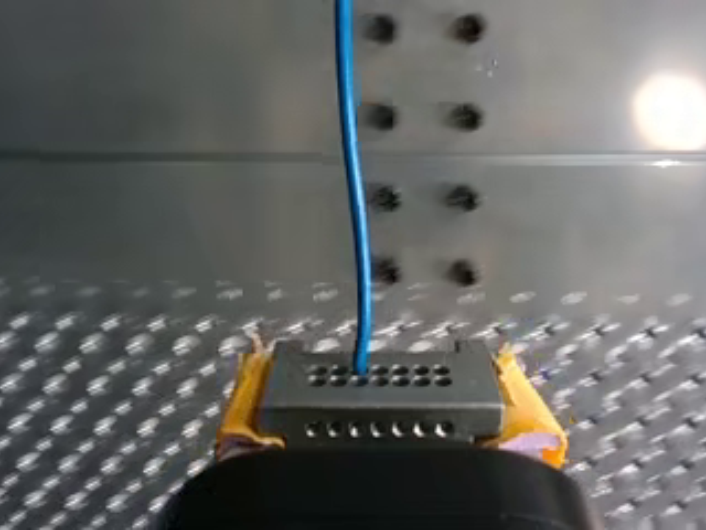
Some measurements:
Does the spot at pixel (219, 62) fall at a range of less than 40 cm from the camera? Format: JSON
Answer:
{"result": true}
What distance is the spot at pixel (618, 232) from the camera at in cm? Format: JSON
Answer:
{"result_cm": 25.3}
Estimate the camera's range to the spot at pixel (512, 230). I need it in cm. Format: JSON
Answer:
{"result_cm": 25.7}
From the camera, how far is the grey multi-hole connector at pixel (384, 403) in cm? Format: JSON
Answer:
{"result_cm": 11.0}
What distance separates the grey multi-hole connector at pixel (384, 403) from the spot at pixel (618, 232) in cm? Format: JSON
Answer:
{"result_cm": 17.6}
